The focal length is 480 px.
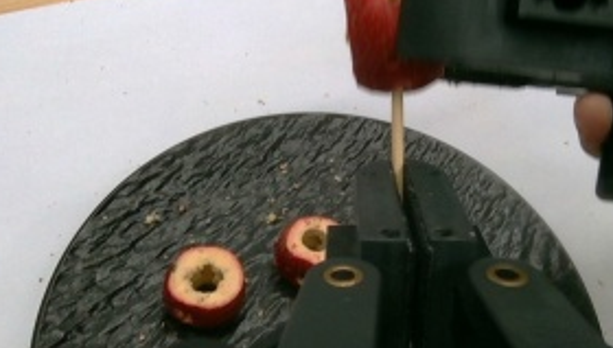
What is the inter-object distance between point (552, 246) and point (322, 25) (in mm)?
235

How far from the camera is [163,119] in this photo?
0.27 metres

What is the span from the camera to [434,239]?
0.245 feet

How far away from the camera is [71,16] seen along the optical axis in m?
0.34

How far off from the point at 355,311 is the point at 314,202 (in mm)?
164

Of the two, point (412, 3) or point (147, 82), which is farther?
point (147, 82)

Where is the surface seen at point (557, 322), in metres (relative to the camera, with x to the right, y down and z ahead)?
(0.032, 0.019, 0.058)

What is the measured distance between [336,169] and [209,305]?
0.10 m

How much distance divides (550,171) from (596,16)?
0.706 feet

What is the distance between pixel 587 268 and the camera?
225 mm

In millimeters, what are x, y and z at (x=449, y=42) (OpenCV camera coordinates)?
(27, -24, 86)

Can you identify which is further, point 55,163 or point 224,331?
point 55,163

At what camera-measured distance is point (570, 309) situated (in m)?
0.06

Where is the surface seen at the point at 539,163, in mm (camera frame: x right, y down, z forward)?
(141, -7, 276)

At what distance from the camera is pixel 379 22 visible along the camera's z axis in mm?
101

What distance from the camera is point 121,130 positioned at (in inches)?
10.47

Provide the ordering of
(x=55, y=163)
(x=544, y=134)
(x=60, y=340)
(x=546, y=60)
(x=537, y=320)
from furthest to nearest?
(x=544, y=134) > (x=55, y=163) > (x=60, y=340) > (x=546, y=60) > (x=537, y=320)

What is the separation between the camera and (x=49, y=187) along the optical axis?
236 millimetres

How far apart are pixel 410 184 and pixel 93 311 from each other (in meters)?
0.13

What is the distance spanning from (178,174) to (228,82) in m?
0.10

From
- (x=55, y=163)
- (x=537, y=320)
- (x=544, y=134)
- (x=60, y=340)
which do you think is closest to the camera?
(x=537, y=320)

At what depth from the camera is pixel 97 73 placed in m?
0.30

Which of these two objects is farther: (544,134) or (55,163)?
(544,134)
